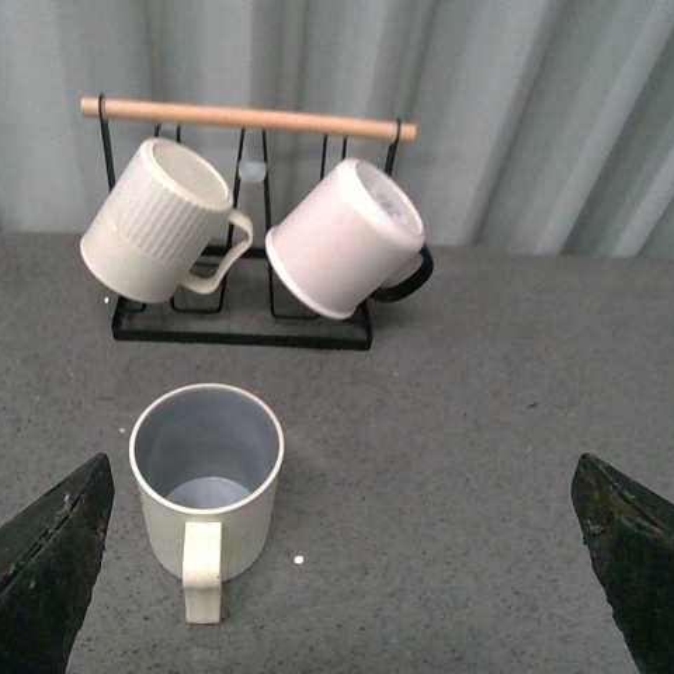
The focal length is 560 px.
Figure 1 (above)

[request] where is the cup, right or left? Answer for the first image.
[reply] left
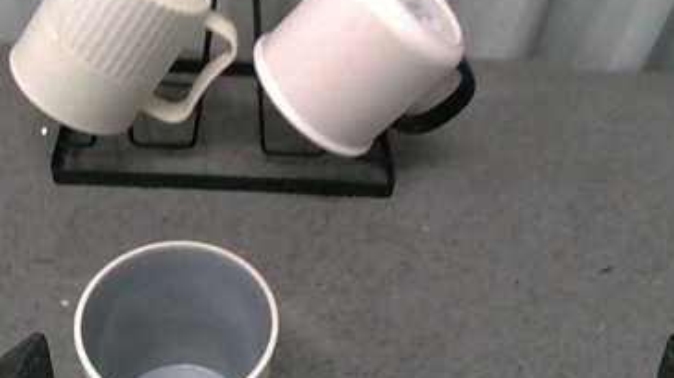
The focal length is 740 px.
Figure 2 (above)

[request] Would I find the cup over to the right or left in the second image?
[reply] left
